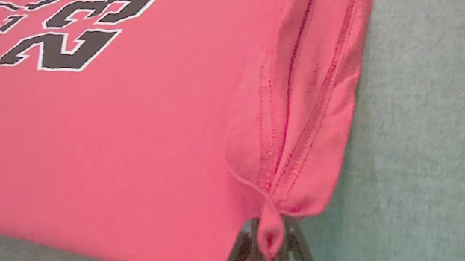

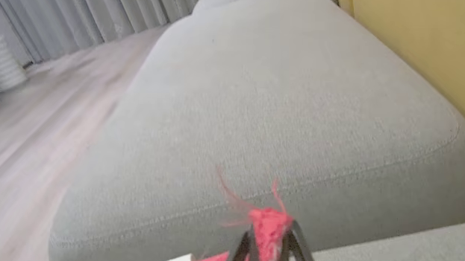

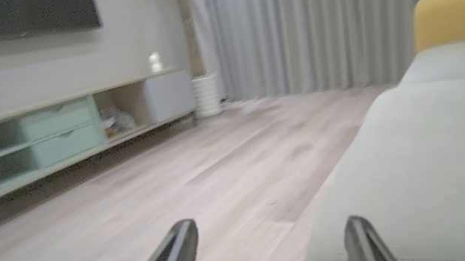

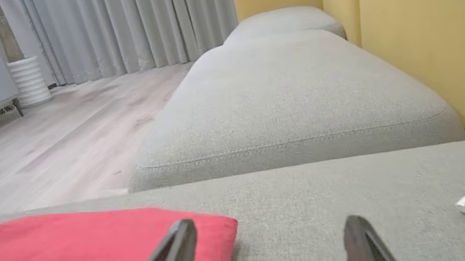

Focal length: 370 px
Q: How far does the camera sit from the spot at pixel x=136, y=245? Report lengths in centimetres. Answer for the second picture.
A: 41.2
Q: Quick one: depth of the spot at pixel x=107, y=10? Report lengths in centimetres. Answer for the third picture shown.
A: 294.6
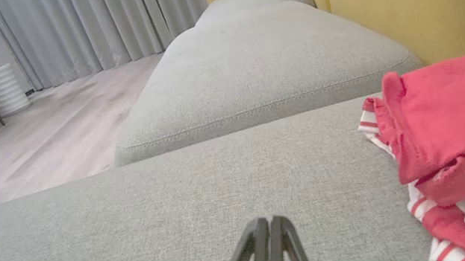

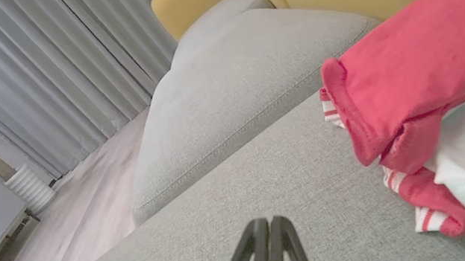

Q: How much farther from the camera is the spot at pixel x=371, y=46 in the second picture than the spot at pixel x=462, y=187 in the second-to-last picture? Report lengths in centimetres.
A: 46.0
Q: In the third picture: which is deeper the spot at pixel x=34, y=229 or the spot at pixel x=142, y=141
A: spot at pixel x=142, y=141
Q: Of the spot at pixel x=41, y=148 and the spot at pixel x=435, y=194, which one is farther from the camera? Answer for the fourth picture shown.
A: spot at pixel x=41, y=148
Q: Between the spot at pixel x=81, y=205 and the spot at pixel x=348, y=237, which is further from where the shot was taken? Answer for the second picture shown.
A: spot at pixel x=81, y=205
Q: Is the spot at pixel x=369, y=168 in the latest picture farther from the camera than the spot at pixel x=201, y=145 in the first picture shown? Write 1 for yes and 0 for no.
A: 1
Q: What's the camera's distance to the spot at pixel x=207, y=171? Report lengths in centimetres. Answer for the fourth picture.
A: 56.7
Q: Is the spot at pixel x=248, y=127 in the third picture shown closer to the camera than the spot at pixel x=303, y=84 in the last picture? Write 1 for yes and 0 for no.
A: 0
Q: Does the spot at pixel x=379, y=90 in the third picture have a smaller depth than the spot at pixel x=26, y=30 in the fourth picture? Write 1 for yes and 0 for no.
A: 1
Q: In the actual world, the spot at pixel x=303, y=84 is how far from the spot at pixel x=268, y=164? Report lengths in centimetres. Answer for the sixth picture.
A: 29.4
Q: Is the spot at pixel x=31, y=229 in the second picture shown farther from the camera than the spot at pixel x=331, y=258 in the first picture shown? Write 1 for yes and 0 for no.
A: 1
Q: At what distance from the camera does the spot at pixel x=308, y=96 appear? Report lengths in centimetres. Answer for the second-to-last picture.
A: 58.7
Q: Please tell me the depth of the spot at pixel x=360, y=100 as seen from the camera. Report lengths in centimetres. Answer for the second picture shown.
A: 46.4
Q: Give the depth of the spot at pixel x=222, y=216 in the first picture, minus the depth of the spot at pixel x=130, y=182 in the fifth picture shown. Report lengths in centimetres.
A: -22.0
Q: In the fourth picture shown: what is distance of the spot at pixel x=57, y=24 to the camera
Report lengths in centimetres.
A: 378.3
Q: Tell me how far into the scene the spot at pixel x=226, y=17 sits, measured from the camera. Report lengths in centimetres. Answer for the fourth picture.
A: 360.0
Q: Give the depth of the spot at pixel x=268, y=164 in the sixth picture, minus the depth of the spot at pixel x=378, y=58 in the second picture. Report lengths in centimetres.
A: -24.6
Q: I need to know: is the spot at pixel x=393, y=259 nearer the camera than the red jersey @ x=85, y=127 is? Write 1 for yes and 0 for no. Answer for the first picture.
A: 1
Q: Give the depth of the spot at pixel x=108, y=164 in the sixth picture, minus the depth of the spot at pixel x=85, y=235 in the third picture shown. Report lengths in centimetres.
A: 139.6
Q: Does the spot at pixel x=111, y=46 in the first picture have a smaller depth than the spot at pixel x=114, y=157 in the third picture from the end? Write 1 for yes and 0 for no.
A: 1
